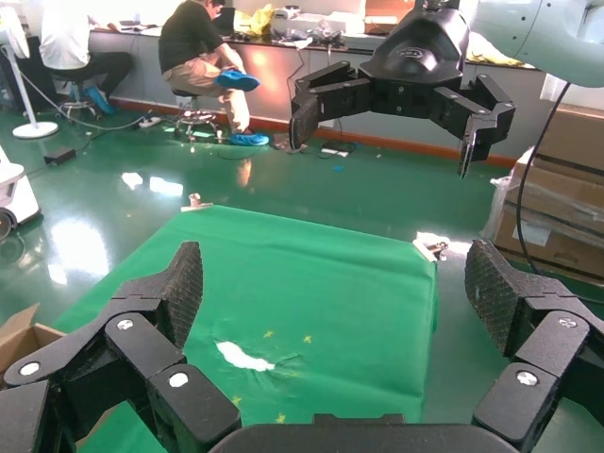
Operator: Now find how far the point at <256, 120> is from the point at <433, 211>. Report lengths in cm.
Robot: 183
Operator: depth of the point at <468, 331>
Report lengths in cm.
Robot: 169
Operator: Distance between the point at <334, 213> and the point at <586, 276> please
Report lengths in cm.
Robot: 131
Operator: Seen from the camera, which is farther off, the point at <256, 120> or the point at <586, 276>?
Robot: point at <256, 120>
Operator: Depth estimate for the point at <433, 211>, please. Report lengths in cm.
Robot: 248
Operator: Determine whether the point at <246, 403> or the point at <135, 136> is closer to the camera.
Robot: point at <246, 403>
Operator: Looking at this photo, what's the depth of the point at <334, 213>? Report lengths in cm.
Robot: 246
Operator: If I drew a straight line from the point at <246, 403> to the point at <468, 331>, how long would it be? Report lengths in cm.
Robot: 138
